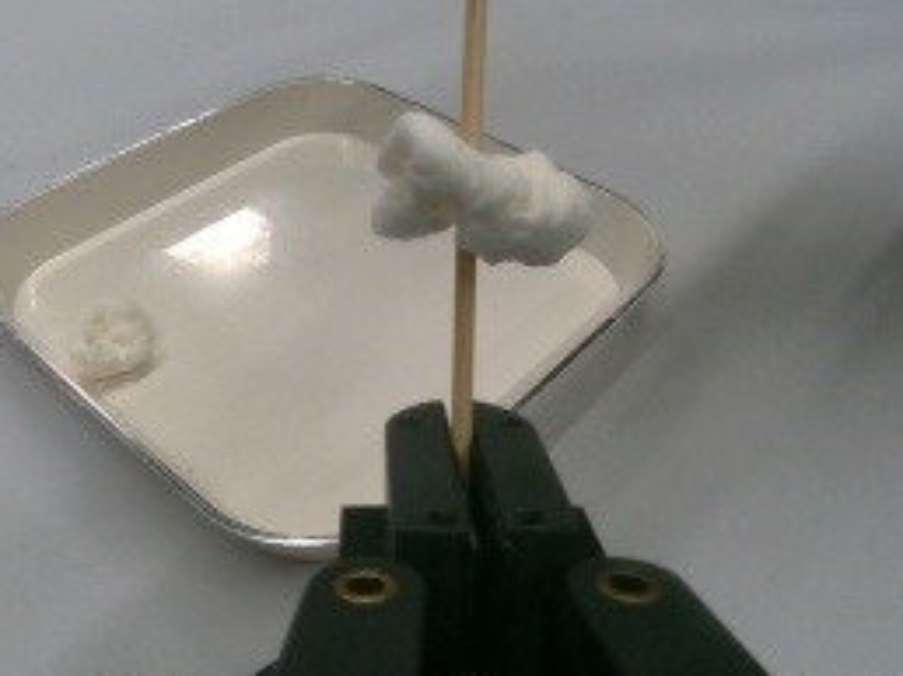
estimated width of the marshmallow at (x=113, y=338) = 2 cm.
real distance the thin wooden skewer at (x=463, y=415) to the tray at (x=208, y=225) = 16 cm.
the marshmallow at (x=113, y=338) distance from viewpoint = 19 cm.
